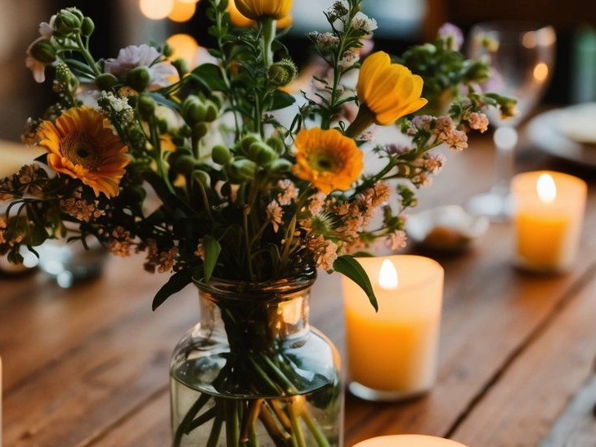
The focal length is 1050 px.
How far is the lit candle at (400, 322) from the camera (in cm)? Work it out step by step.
Edges: (394, 255), (394, 401)
True size ≈ 13.7 cm
Size in the image = 401 − 255 = 146 px
Distance = focal length × true size ÷ size in the image = 1050 × 13.7 ÷ 146 = 98.5 cm
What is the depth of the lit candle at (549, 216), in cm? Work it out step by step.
Edges: (549, 171), (549, 273)
True size ≈ 12.6 cm
Size in the image = 273 − 171 = 102 px
Distance = focal length × true size ÷ size in the image = 1050 × 12.6 ÷ 102 = 129.7 cm
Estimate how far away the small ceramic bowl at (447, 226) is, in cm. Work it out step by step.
Edges: (405, 226), (489, 226)
True size ≈ 10.7 cm
Size in the image = 489 − 405 = 84 px
Distance = focal length × true size ÷ size in the image = 1050 × 10.7 ÷ 84 = 133.8 cm
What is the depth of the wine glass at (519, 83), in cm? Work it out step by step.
Edges: (509, 24), (508, 218)
True size ≈ 26.0 cm
Size in the image = √((509 − 508)² + (218 − 24)²) = 194 px
Distance = focal length × true size ÷ size in the image = 1050 × 26.0 ÷ 194 = 140.7 cm
